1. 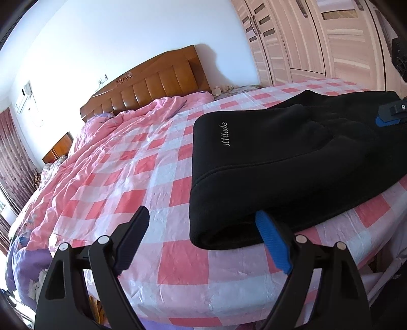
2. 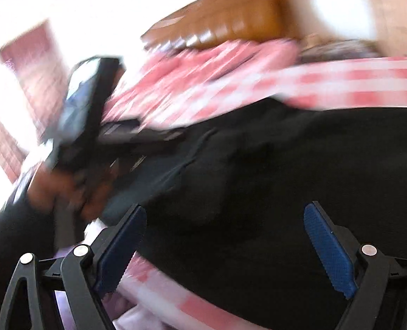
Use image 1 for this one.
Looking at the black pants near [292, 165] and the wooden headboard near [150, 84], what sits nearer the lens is the black pants.
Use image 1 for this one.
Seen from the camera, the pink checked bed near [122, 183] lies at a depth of 313 mm.
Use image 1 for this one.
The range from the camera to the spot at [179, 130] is 424 mm.
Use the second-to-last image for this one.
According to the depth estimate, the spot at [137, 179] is 297 mm from the camera.
